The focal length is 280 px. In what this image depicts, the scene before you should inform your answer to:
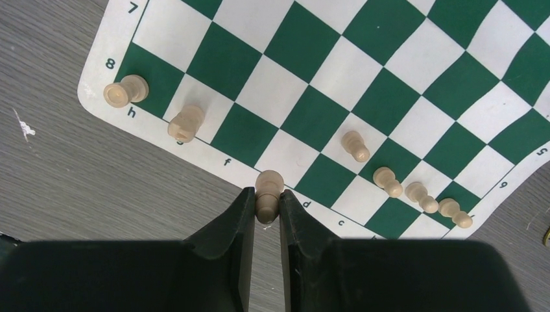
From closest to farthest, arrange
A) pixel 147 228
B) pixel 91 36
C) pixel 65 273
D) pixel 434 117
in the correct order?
1. pixel 65 273
2. pixel 91 36
3. pixel 434 117
4. pixel 147 228

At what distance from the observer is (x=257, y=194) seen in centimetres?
14.0

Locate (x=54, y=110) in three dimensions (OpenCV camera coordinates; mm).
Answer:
(-148, -34, 189)

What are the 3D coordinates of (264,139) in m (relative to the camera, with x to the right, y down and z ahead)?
(-0.005, -0.015, 0.206)

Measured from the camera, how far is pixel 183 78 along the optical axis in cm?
18.6

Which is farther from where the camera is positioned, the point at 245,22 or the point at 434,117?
the point at 434,117

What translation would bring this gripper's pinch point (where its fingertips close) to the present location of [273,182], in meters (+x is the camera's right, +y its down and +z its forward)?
(0.004, -0.006, 0.001)

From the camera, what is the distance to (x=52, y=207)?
0.219m

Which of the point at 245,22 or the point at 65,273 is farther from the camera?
the point at 245,22

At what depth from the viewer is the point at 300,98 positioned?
196mm

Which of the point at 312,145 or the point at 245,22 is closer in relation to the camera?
the point at 245,22

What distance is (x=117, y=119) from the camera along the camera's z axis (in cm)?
19.3

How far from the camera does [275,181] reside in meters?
0.154

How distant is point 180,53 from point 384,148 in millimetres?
161

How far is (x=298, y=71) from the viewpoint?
18.8 centimetres

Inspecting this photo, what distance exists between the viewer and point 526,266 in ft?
0.916

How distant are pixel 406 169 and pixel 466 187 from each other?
6.0cm

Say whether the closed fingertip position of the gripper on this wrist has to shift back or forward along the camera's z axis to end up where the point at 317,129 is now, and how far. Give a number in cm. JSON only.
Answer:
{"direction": "forward", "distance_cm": 5.6}

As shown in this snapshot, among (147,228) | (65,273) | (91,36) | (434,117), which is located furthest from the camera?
(147,228)

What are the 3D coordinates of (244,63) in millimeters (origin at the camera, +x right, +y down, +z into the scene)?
(-18, -63, 184)

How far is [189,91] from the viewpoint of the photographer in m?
0.189

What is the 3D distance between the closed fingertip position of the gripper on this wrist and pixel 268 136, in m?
0.066

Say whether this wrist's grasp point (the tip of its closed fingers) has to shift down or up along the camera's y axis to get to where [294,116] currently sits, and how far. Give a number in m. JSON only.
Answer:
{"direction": "up", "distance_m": 0.049}

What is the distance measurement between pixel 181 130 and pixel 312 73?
94mm

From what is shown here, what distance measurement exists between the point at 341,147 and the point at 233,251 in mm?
161

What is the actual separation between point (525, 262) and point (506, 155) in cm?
13.4
